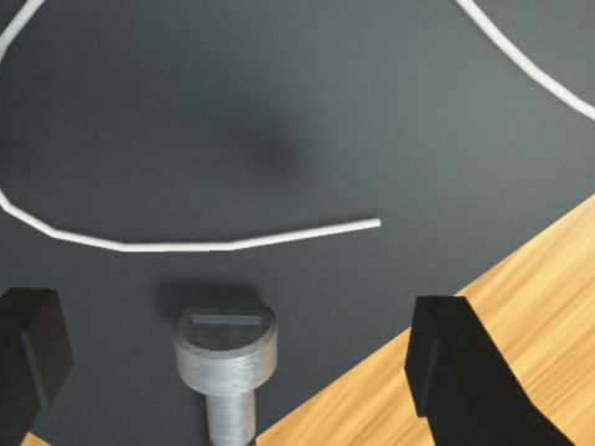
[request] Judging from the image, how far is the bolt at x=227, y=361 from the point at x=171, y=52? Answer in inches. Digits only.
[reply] 4.0
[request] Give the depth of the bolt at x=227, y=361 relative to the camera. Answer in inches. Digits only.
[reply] 6.6
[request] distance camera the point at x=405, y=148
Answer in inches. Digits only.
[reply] 6.8
